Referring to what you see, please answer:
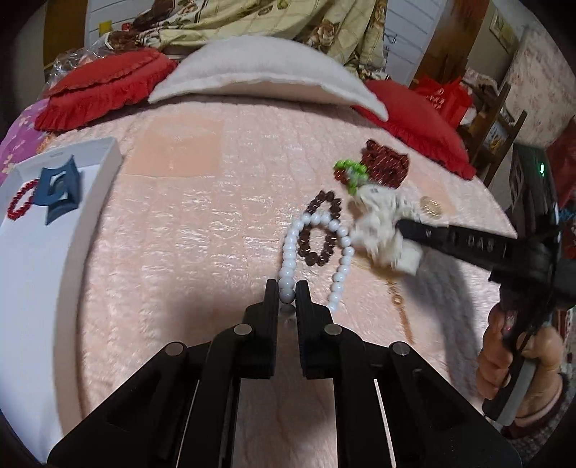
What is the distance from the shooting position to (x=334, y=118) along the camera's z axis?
0.370 metres

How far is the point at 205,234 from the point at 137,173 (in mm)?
112

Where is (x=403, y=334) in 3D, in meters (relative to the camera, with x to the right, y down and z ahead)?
(0.099, 0.084, 0.153)

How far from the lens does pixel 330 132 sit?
326 mm

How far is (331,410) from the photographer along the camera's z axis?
0.110 m

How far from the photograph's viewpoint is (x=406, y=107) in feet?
1.341

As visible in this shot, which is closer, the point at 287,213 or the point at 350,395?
the point at 350,395

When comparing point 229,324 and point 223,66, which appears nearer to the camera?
point 229,324

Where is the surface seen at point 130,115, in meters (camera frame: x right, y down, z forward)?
(-0.246, -0.192, 0.252)

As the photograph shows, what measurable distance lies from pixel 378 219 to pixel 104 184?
0.848 ft

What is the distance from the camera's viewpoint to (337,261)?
183mm

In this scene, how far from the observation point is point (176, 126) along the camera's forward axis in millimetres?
248

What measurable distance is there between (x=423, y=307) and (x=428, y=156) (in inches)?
15.12

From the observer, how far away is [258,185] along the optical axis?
215 millimetres

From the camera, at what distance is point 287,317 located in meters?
0.145

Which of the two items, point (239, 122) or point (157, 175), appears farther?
point (239, 122)

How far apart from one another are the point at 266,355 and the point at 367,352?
3.6cm
